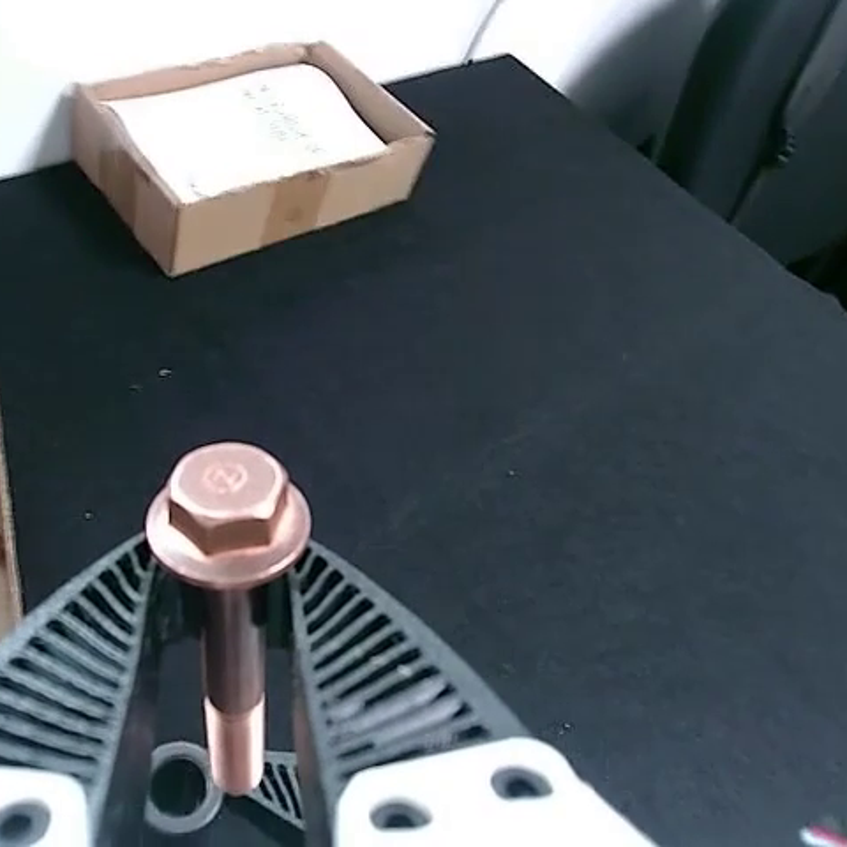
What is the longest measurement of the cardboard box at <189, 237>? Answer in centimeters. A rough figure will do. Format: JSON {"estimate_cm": 22}
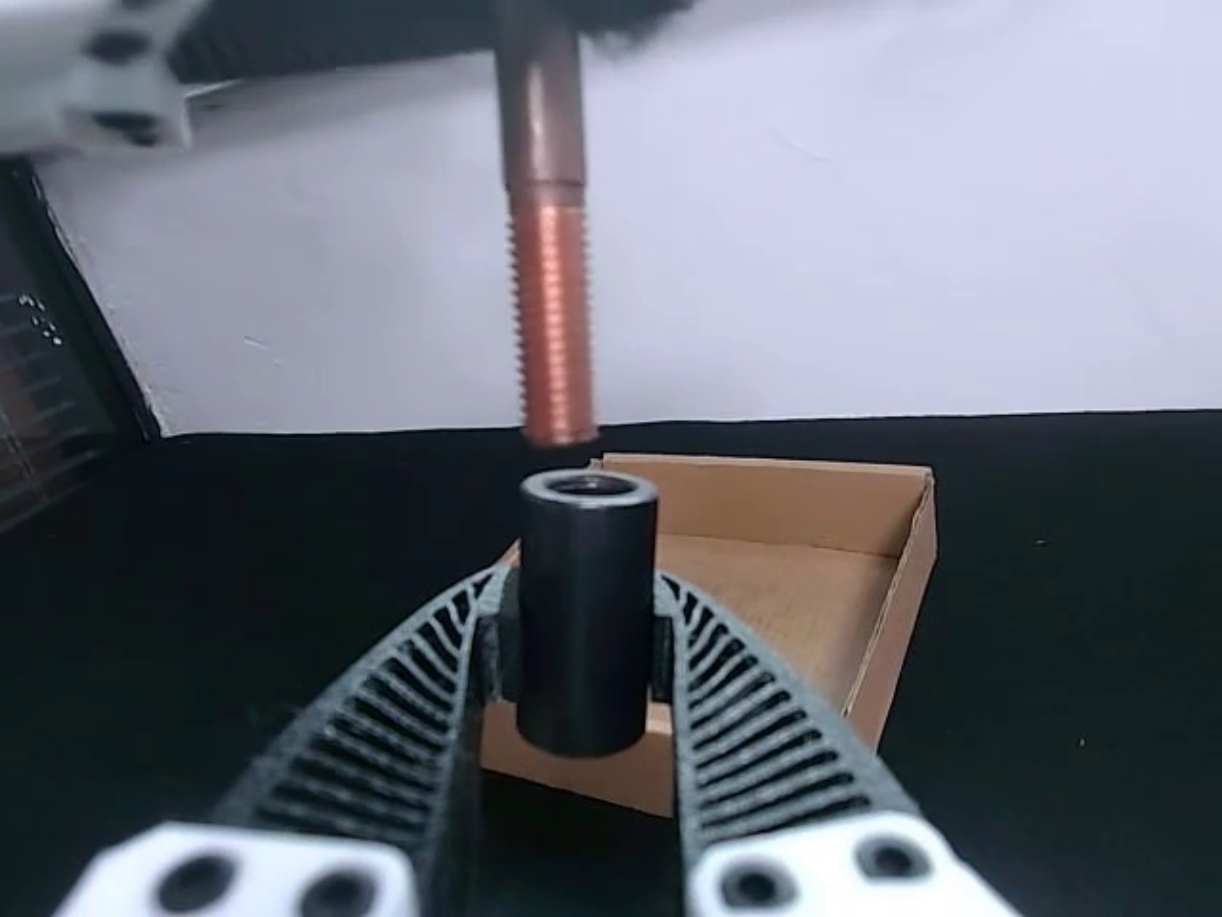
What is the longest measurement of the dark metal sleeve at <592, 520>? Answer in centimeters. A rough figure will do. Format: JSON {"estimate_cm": 4}
